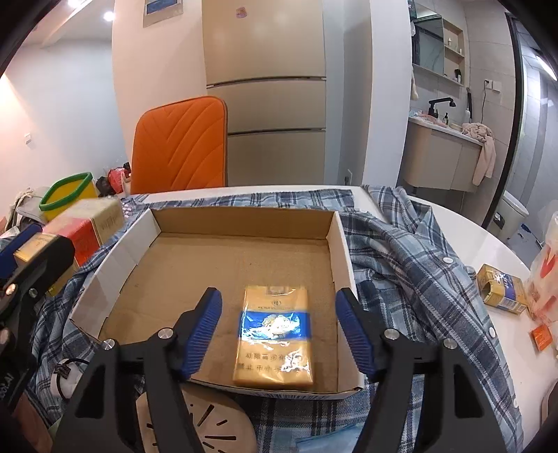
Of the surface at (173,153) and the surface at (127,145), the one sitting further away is the surface at (127,145).
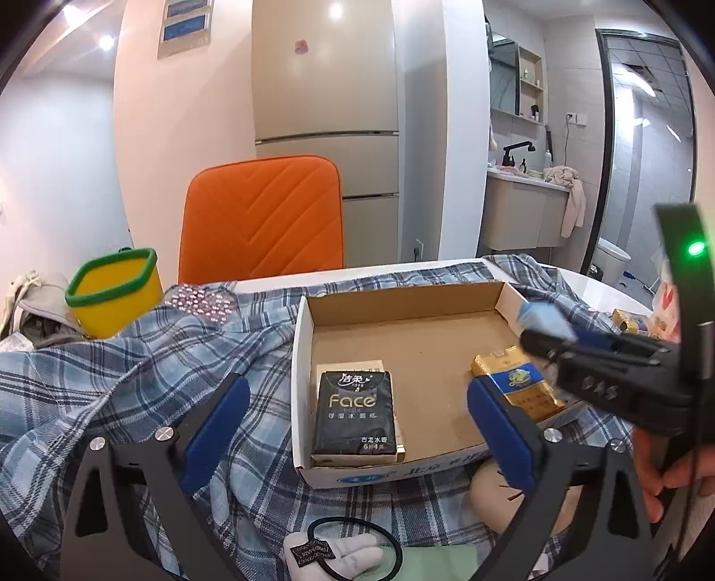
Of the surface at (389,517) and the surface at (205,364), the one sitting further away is the surface at (205,364).
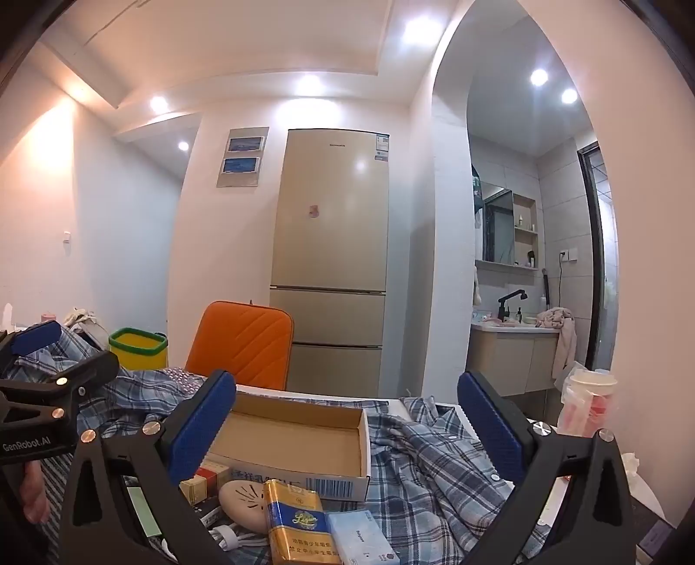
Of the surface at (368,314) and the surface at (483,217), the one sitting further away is the surface at (483,217).
